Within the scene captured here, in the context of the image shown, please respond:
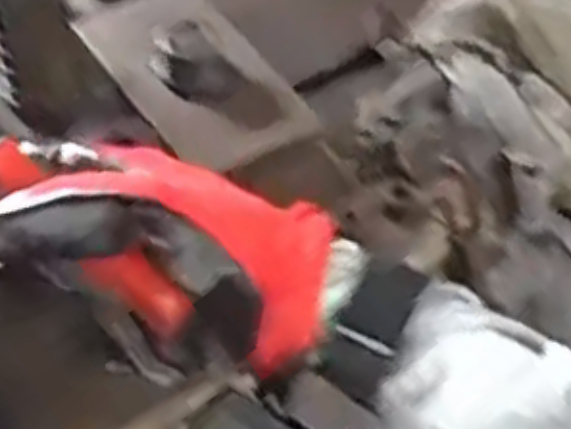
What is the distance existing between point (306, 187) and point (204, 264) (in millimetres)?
251

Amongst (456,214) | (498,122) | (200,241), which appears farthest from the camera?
(498,122)

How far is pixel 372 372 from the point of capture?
363mm

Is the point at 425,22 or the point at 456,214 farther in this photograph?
the point at 425,22

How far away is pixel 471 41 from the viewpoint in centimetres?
82.4

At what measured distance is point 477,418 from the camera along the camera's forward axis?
351 mm

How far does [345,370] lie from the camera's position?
1.198 ft

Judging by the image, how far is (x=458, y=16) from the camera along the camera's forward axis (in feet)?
2.696

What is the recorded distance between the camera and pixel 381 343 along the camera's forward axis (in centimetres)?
36.8

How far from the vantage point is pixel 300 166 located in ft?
2.022

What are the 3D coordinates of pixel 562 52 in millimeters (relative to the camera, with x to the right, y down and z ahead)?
(192, -112, 819)

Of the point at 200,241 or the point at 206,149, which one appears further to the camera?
the point at 206,149

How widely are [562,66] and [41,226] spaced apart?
0.541 metres

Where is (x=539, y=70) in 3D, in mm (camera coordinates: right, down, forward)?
(176, -100, 818)

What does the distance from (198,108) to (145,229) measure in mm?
273

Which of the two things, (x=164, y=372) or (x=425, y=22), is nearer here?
(x=164, y=372)

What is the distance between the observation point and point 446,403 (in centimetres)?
34.8

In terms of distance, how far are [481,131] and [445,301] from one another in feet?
1.366

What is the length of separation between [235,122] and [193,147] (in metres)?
0.029

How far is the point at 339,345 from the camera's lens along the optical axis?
1.208 feet

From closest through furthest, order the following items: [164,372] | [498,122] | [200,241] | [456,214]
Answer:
[200,241], [164,372], [456,214], [498,122]

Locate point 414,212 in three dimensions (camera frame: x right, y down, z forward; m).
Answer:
(0.062, -0.001, 0.558)

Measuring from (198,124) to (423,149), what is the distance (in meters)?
0.230
